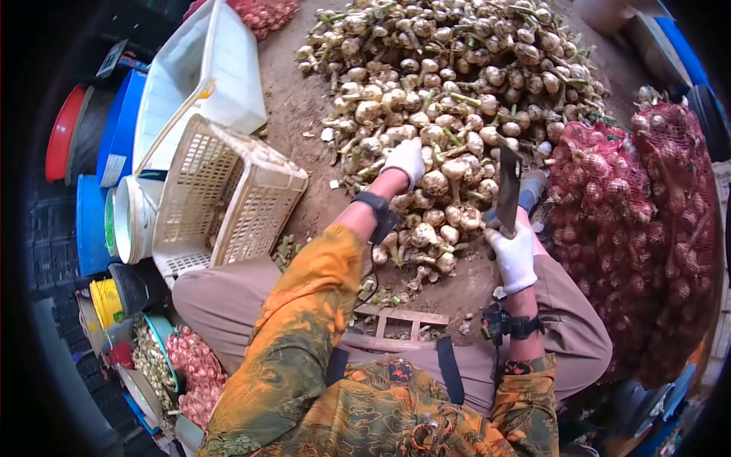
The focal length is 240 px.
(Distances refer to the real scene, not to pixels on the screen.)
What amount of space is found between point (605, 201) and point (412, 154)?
439 mm

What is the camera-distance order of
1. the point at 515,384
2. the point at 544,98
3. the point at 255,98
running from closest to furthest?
the point at 515,384, the point at 544,98, the point at 255,98

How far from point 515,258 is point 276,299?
1.037 feet

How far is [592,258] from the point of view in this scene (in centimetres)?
44.5

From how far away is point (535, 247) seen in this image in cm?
47.6

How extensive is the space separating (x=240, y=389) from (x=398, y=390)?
211 millimetres

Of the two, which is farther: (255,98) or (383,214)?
(255,98)

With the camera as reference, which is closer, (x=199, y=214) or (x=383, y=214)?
(x=383, y=214)

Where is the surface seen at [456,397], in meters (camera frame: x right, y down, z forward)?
(0.127, 0.299, 0.346)

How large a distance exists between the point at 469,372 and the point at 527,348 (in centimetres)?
13.5

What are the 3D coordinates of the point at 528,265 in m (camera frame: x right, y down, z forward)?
(0.204, 0.043, 0.297)

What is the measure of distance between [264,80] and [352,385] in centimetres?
105.7

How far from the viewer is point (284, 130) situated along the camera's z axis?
70.9 cm

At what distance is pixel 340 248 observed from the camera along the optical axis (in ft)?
1.054

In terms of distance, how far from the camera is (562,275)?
0.408 metres

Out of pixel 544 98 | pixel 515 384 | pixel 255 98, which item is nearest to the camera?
pixel 515 384

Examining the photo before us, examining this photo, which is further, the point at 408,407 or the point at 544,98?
the point at 544,98

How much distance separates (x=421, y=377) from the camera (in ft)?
1.178

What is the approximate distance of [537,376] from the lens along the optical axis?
26.2 centimetres

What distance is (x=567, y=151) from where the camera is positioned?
451 mm

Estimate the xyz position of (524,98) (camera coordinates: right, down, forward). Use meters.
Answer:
(0.413, -0.412, 0.532)

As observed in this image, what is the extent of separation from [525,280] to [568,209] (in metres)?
0.388

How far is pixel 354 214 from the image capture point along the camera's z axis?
366 millimetres
